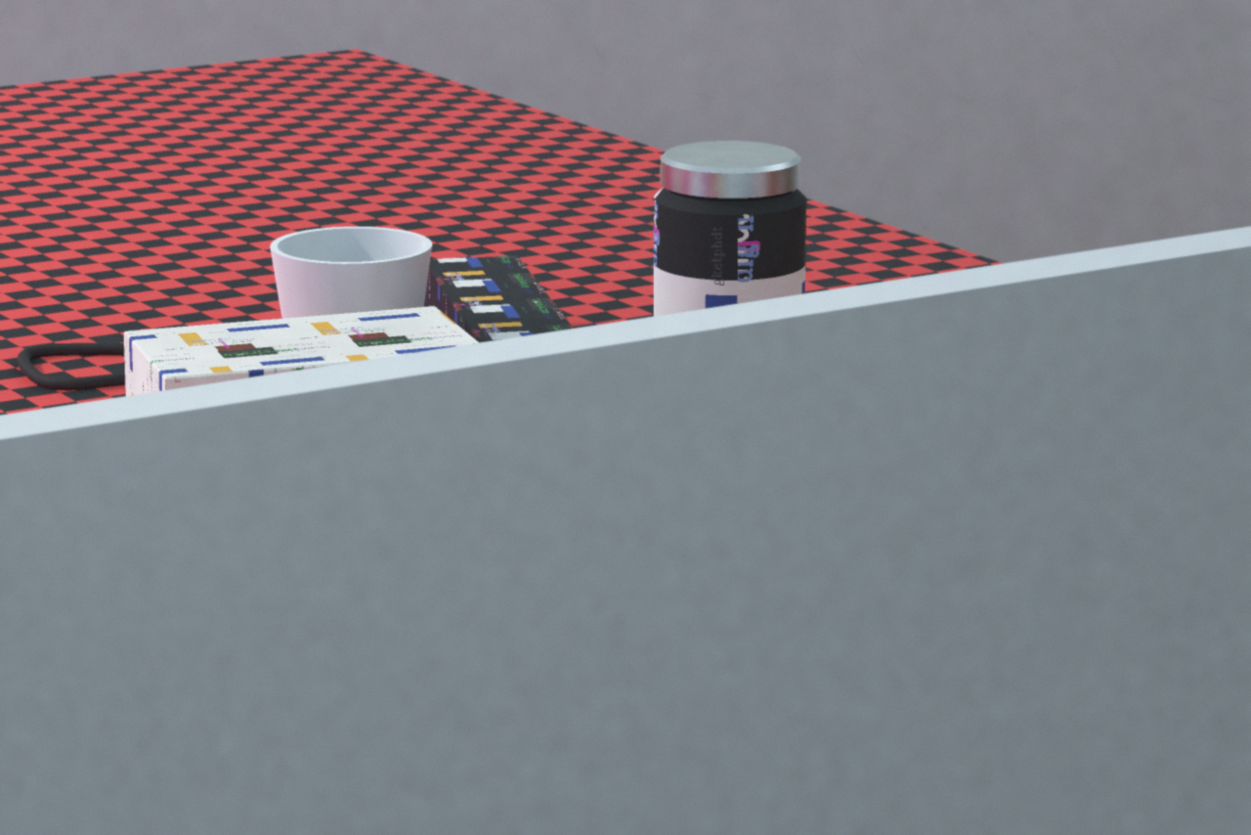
Input: Guess how far pixel (x=678, y=244) is from the lens. Use meters. Round it. Tell me briefly.
Output: That's 1.7 m.
Input: Which of the two, pixel (x=50, y=704) or pixel (x=1151, y=248), is further from the camera? Tell me briefly.
Output: The more distant is pixel (x=1151, y=248).
Input: How far off is pixel (x=400, y=304) from pixel (x=50, y=704), in meters? Round it. Tell me briefly.
Output: That's roughly 0.8 m.
Input: Need depth of pixel (x=419, y=285) from the camera. Use meters. Round it. Tell me briefly.
Output: The depth is 1.7 m.
Input: If you measured straight from pixel (x=419, y=285) to pixel (x=1151, y=248) with a ruler, what would you get, in meters? Round it. Tell me briefly.
Output: Close to 0.7 m.
Input: Please estimate how far pixel (x=157, y=310) lies from pixel (x=678, y=244). Use meters. Round it. Tell me briefly.
Output: It comes to 0.4 m.
Input: Does the gap between the lens and pixel (x=668, y=298) exceed 0.76 m? (Y/N)
Output: Y.
